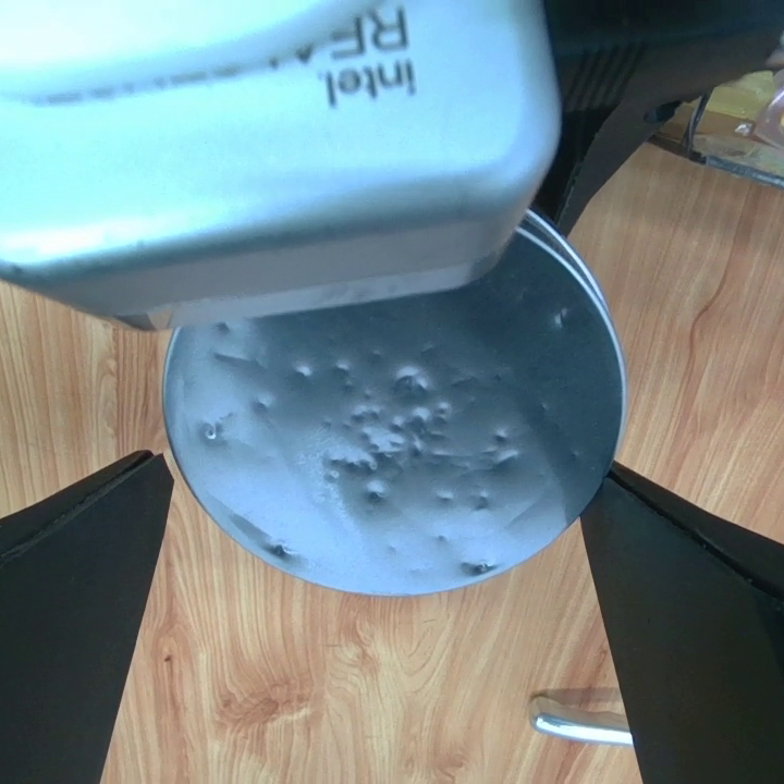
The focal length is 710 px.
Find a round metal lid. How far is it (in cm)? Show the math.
Position in the image: (397, 426)
Edge pixels: (198, 498), (621, 359)
Span in the image = √((621 - 198)² + (498 - 359)²) = 445 px
Actual span ≈ 8.1 cm
Depth = focal length × actual span / span in the image = 710 × 8.1 / 445 = 12.9 cm
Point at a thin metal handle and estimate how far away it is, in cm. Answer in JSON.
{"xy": [567, 722], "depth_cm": 31.0}
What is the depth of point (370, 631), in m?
0.29
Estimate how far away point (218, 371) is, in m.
0.12
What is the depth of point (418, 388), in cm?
12.3
